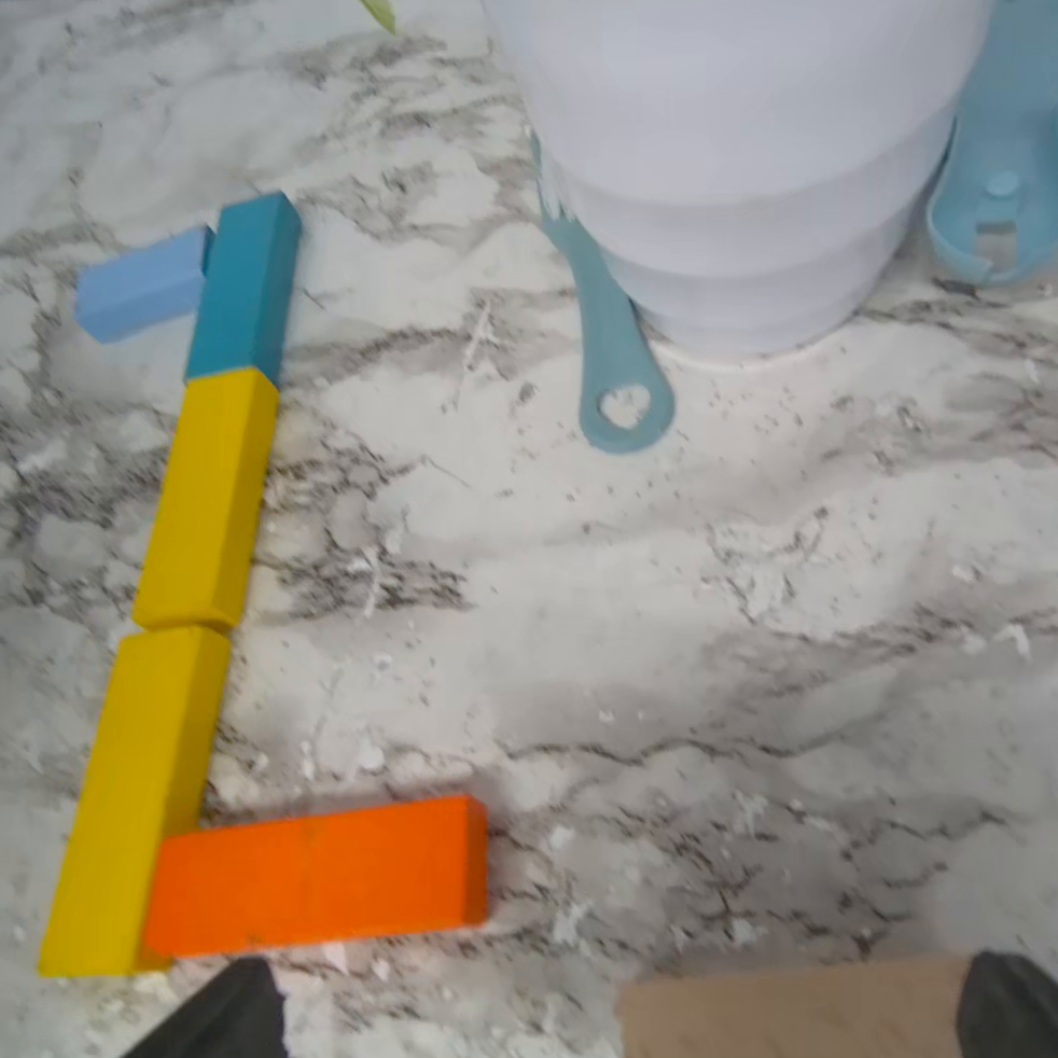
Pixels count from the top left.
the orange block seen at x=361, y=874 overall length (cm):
9
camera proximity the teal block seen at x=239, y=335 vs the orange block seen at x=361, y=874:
orange block
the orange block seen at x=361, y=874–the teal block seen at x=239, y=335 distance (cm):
20
